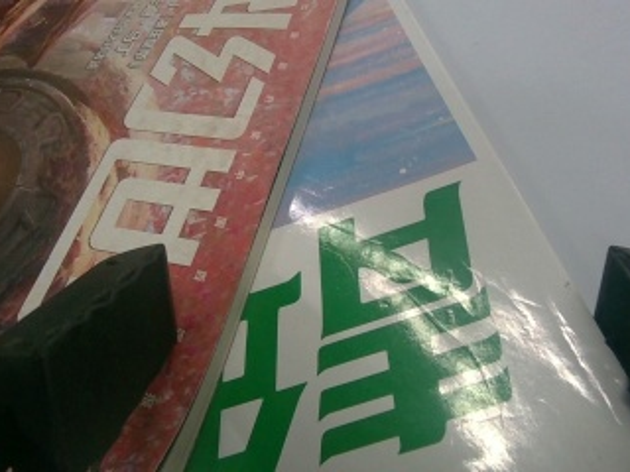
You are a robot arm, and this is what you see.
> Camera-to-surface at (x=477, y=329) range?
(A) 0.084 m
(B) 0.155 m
A
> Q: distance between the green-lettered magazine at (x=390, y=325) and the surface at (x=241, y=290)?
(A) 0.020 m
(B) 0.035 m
B
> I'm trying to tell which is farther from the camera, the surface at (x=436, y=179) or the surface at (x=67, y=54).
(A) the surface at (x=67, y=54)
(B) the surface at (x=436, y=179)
A
